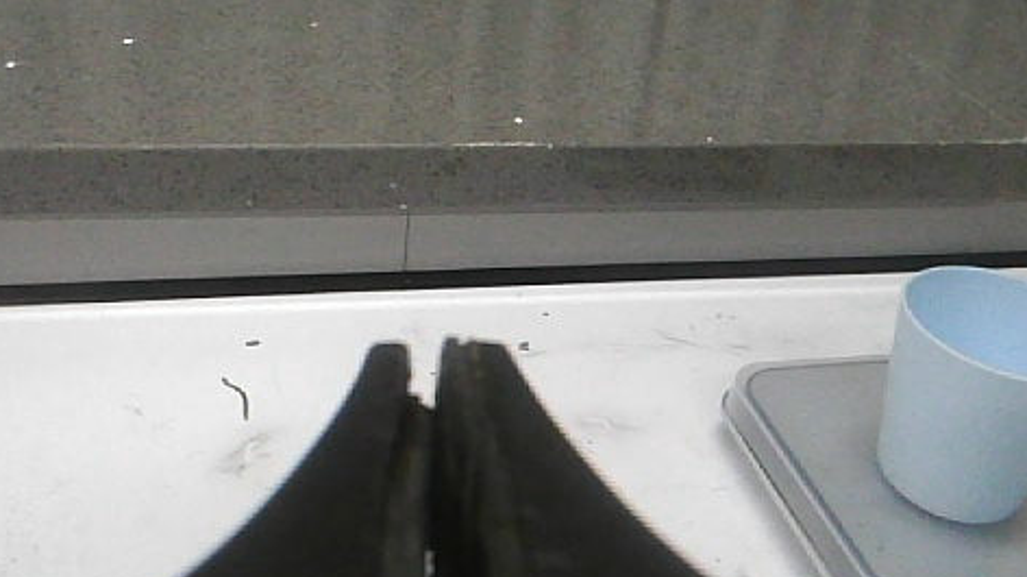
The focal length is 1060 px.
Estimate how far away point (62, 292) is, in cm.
59.1
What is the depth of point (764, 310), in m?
0.627
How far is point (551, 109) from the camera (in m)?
0.634
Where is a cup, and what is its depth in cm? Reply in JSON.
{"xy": [995, 377], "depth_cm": 38.5}
